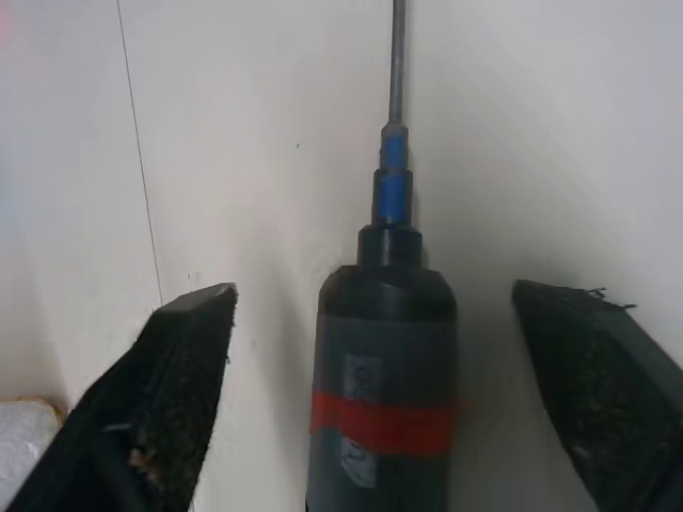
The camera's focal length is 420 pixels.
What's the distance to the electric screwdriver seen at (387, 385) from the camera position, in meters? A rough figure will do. 0.09
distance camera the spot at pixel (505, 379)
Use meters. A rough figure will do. 0.09
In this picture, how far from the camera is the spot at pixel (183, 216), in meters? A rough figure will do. 0.16
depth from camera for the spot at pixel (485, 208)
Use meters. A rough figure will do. 0.10
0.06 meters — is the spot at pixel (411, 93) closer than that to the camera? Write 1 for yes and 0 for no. 0
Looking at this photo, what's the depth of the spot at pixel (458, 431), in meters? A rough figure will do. 0.10
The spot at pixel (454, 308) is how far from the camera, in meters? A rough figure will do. 0.09
